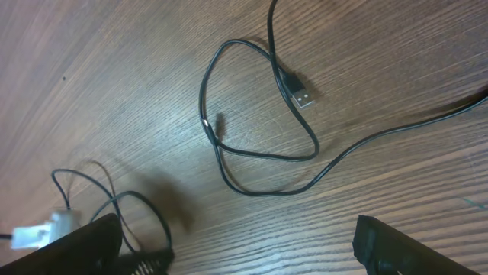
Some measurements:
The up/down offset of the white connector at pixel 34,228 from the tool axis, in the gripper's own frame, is 4.5 in down.
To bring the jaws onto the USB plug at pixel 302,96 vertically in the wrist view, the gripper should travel 0.7 in up.
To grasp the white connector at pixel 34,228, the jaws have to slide left.
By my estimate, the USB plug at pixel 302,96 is 7.8 in from the camera.
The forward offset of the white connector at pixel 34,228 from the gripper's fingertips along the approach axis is 4.4 in.
